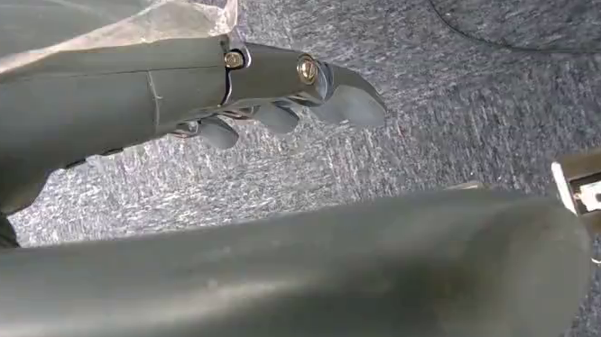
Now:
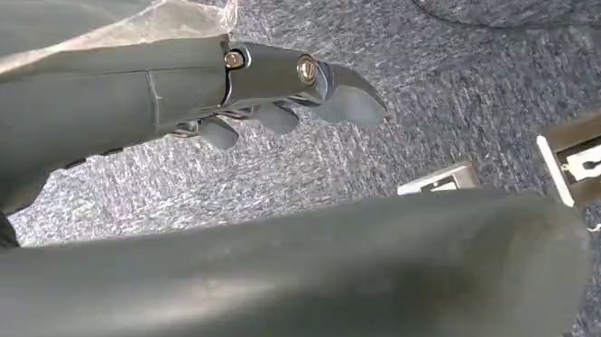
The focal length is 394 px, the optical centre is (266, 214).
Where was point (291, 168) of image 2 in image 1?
[301, 173]
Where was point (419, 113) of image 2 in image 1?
[434, 129]
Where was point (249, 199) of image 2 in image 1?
[256, 199]
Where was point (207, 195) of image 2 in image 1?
[214, 191]
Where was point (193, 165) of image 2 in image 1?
[203, 160]
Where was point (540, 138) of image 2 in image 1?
[554, 164]
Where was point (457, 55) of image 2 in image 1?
[479, 73]
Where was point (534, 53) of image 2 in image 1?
[557, 78]
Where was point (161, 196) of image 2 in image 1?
[169, 188]
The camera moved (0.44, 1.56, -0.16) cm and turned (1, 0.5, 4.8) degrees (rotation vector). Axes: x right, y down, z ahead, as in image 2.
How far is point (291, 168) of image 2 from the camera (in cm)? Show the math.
In image 1: (301, 173)
Lens distortion: small
Corrected for the turn = (301, 173) rotated by (-1, -0.5, -4.8) degrees = (294, 177)
Disparity in y = 177 − 168 = 9 px, too small to triangulate
Depth by eye ≈ 71.0 cm
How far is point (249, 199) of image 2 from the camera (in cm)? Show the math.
In image 1: (256, 199)
Lens distortion: small
Corrected for the turn = (256, 199) rotated by (-1, -0.5, -4.8) degrees = (252, 207)
Disparity in y = 207 − 199 = 8 px, too small to triangulate
Depth by eye ≈ 74.4 cm
